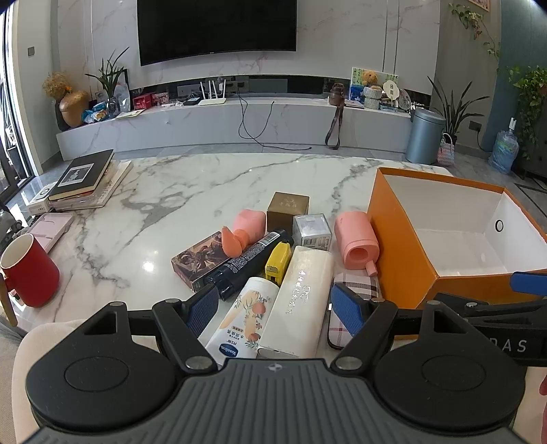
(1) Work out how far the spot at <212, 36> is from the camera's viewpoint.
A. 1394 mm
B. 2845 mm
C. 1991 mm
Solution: A
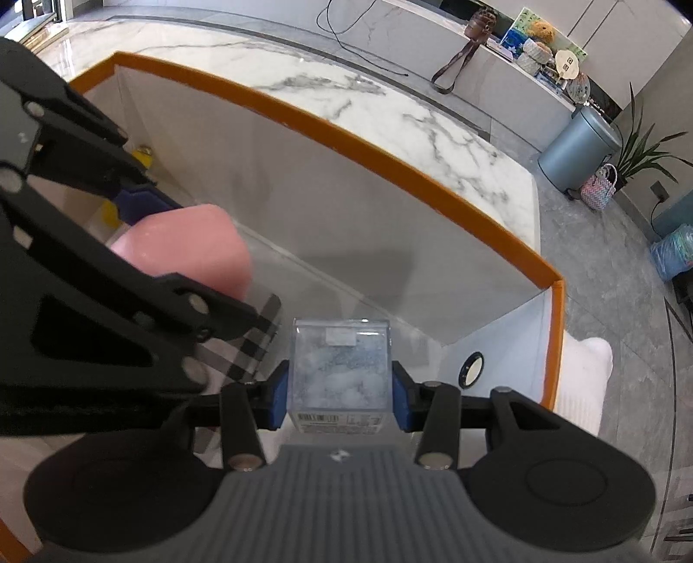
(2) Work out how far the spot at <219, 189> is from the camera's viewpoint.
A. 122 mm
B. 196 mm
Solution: B
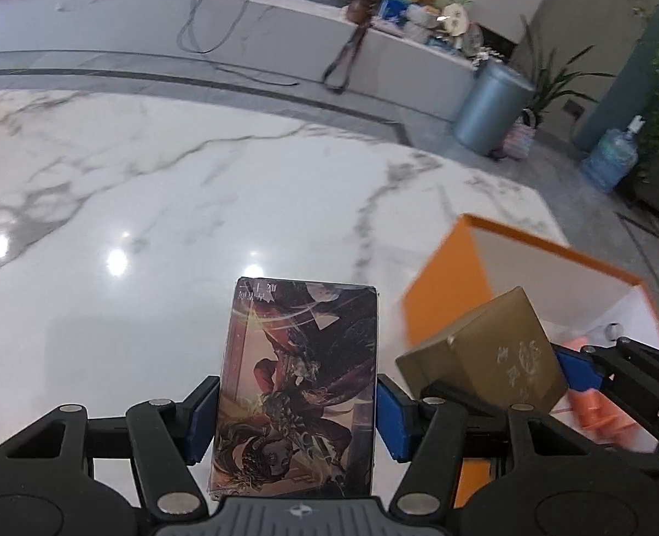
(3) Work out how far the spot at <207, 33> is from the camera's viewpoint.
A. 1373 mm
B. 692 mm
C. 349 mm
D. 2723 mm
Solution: A
